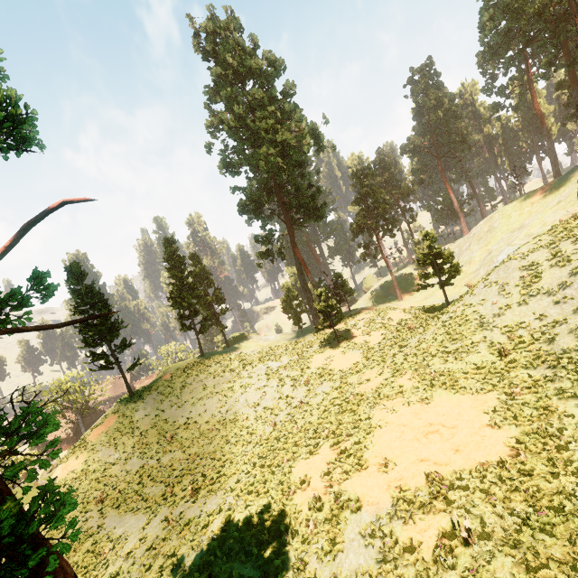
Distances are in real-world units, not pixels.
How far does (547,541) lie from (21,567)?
1030 centimetres

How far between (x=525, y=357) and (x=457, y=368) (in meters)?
3.04

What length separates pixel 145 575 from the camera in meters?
12.8

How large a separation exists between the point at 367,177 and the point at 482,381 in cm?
4298

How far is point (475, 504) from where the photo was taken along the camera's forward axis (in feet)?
28.6

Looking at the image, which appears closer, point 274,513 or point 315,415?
point 274,513

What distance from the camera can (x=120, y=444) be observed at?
27.2 m

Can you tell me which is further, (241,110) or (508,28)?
(508,28)

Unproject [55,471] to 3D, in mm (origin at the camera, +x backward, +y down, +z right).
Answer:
(-26891, 17017, -21723)

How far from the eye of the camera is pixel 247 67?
33.9 metres

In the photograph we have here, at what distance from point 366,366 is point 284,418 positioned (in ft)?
25.4

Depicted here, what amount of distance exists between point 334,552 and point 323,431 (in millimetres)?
7049

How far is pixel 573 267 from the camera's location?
49.9 ft

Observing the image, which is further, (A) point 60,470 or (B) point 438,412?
(A) point 60,470

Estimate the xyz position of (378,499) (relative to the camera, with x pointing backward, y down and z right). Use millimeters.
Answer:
(-10680, 7793, 3321)

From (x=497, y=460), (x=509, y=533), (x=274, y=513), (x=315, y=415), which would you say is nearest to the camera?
(x=509, y=533)

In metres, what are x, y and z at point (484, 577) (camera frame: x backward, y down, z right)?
(-6.79, 6.78, 4.60)

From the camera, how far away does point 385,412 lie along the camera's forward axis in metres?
15.5

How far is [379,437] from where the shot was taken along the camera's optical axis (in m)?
13.9

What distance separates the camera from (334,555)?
962 cm

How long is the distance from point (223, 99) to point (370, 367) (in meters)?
32.9

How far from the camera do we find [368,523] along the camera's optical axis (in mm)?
9992

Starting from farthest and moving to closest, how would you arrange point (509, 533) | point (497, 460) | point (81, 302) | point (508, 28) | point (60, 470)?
1. point (508, 28)
2. point (81, 302)
3. point (60, 470)
4. point (497, 460)
5. point (509, 533)
